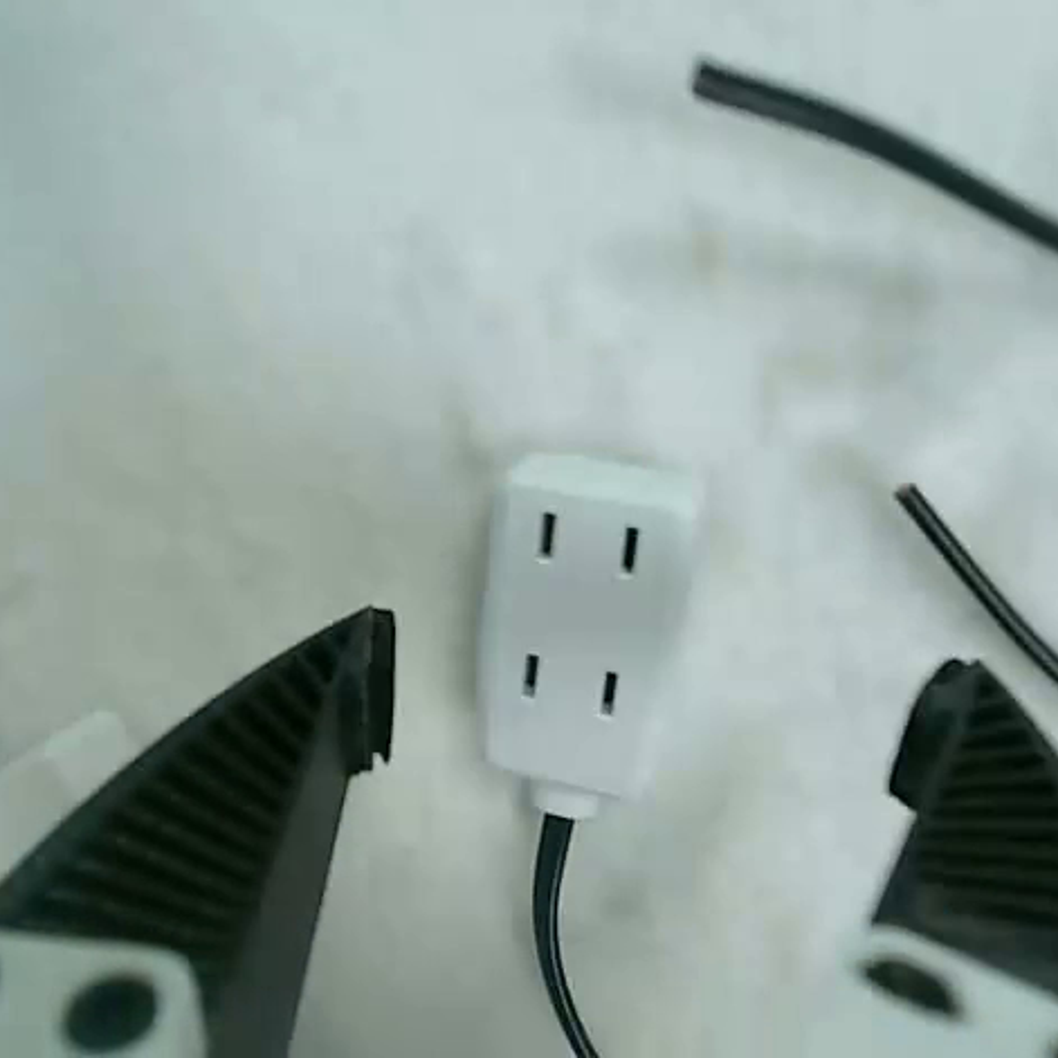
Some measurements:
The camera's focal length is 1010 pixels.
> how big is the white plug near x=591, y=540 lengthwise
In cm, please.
6.2 cm
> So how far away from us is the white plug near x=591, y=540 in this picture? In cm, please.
16.1 cm
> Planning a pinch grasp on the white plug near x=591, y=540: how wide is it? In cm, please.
3.2 cm
